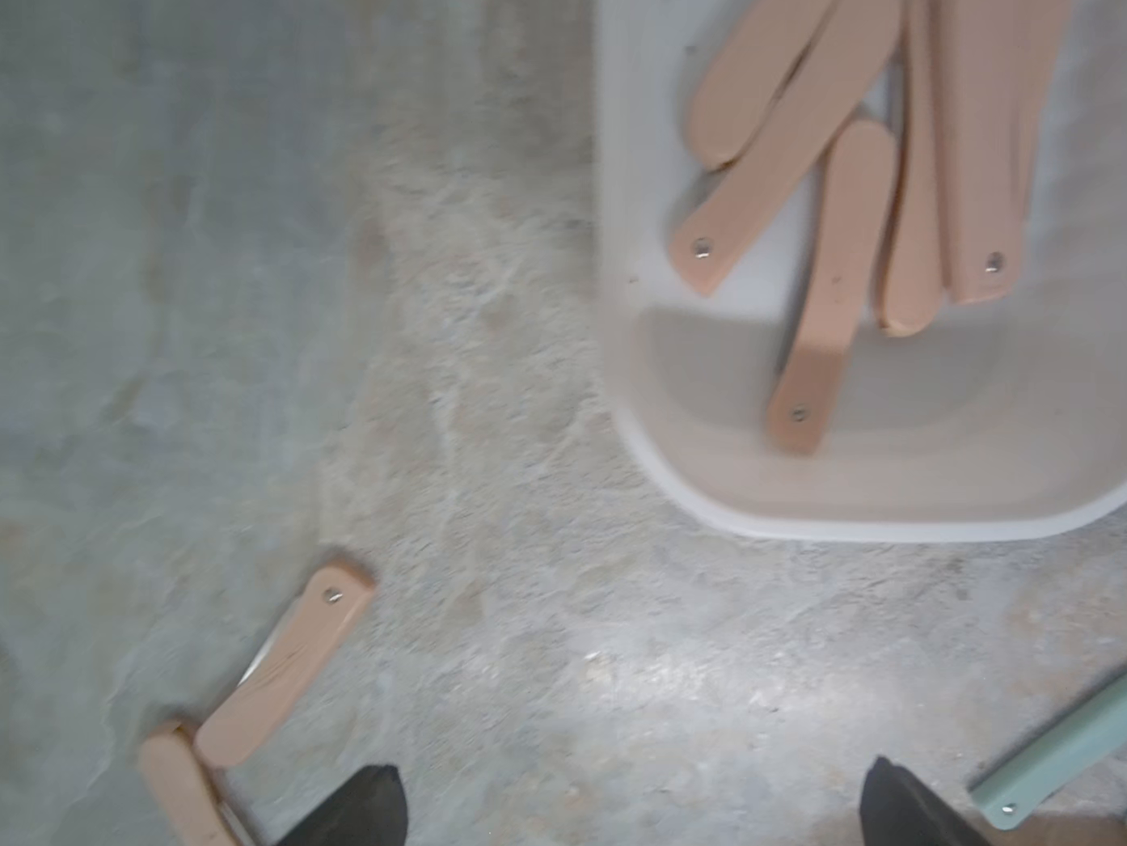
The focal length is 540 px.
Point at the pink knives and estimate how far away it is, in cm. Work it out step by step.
Location: (836, 280)
Edge pixels: (807, 281), (869, 295)
Size in pixels = √((869 - 807)² + (295 - 281)²) = 64 px
Physical size ≈ 2.1 cm
Distance from the camera = focal length × physical size / size in pixels = 540 × 2.1 / 64 = 17.7 cm
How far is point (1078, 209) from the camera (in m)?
0.170
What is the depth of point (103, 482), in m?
0.196
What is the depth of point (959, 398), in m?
0.198
